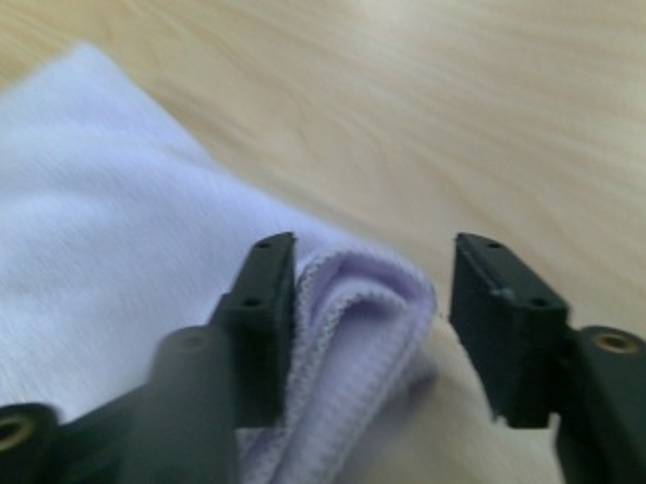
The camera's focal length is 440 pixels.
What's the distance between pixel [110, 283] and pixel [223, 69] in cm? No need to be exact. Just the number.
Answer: 12
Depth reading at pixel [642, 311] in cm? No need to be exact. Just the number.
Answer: 13
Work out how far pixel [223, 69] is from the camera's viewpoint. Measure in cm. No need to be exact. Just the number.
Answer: 21
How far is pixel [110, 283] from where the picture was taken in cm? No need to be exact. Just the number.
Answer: 14
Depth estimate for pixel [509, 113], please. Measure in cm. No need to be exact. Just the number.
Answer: 17
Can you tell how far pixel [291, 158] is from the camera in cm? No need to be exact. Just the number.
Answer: 18
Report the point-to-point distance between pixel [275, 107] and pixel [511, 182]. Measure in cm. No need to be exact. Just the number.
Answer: 10
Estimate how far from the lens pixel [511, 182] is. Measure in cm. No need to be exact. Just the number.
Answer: 16
